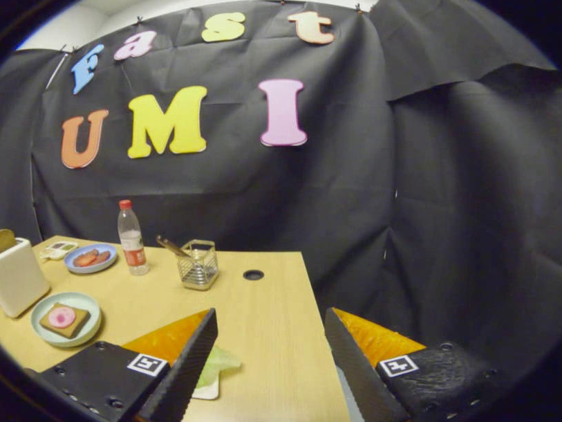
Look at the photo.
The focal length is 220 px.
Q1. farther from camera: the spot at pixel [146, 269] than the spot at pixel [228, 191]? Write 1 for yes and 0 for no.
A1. 0

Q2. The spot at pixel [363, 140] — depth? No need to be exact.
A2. 77cm

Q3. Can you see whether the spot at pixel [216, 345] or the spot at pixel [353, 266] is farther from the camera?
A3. The spot at pixel [353, 266]

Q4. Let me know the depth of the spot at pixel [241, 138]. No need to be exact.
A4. 77cm

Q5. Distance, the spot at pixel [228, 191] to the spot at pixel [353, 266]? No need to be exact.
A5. 62cm

